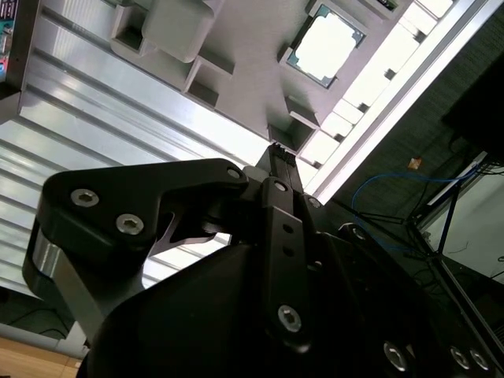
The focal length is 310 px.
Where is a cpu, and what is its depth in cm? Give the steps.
Position in the image: (326, 46)
Endpoints: (304, 33), (344, 61)
Size in the image = √((344 − 304)² + (61 − 33)²) = 49 px
Physical size ≈ 4.4 cm
Depth = focal length × physical size / size in the image = 310 × 4.4 / 49 = 27.8 cm
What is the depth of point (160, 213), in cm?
9.4
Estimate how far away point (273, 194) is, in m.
0.117
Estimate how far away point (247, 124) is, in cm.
32.8
